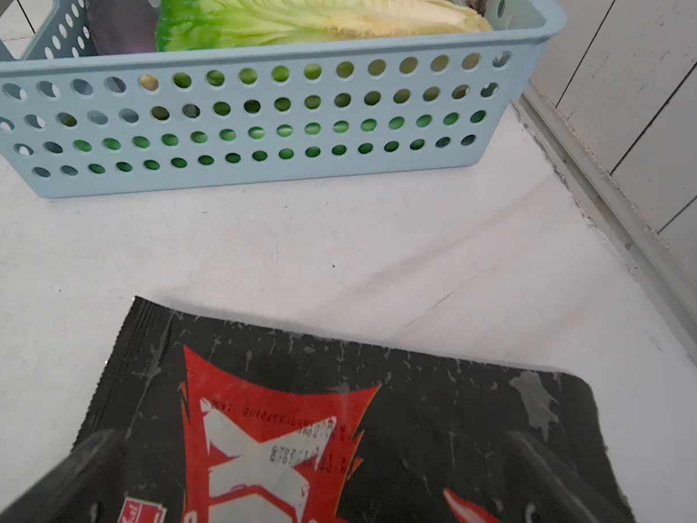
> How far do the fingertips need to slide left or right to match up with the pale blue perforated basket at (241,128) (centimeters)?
3.8 cm to the left, approximately.
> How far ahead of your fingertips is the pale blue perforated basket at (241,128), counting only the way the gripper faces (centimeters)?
13.5 cm in the pointing direction.
